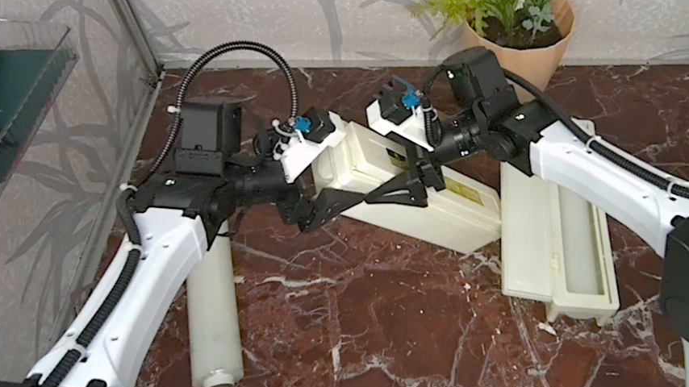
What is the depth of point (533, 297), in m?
0.83
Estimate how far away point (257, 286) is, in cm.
92.7
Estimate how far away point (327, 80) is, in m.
1.21
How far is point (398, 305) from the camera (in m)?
0.91
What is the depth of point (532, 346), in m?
0.87
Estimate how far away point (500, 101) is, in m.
0.71
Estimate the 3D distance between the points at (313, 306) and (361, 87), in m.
0.46
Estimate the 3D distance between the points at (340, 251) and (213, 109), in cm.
42.4
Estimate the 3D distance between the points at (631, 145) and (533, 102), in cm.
49.7
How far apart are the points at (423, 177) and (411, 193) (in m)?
0.03
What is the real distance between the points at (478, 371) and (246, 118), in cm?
49.1
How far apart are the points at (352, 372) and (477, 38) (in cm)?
56.6
